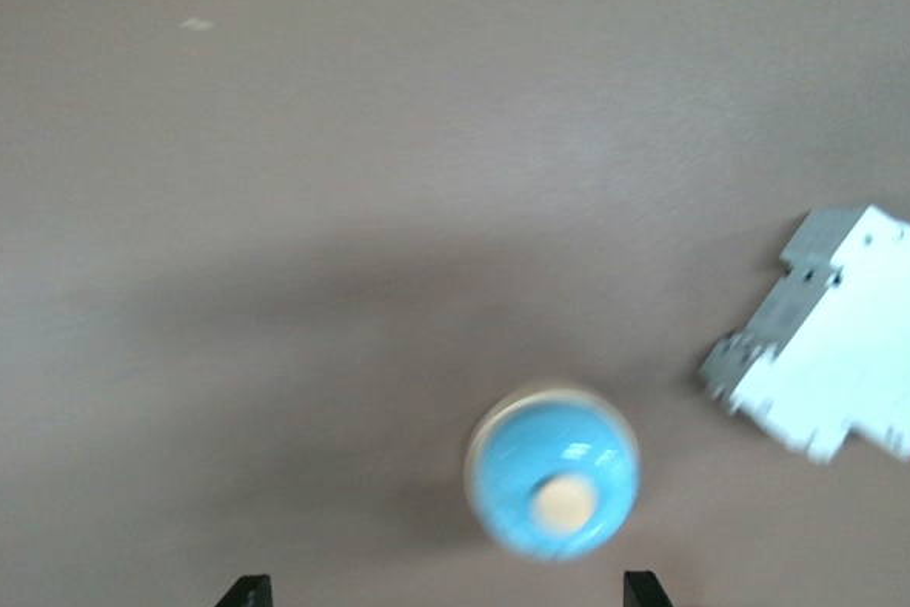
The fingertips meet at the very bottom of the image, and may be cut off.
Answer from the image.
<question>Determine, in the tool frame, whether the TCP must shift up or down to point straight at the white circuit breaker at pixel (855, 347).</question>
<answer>up</answer>
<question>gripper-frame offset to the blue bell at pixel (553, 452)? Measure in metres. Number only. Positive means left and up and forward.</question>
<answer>-0.033, 0.027, 0.039</answer>
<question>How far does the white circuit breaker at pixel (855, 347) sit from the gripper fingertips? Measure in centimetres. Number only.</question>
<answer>14.9</answer>
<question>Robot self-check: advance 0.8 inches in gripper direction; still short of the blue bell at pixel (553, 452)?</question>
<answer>Yep.</answer>
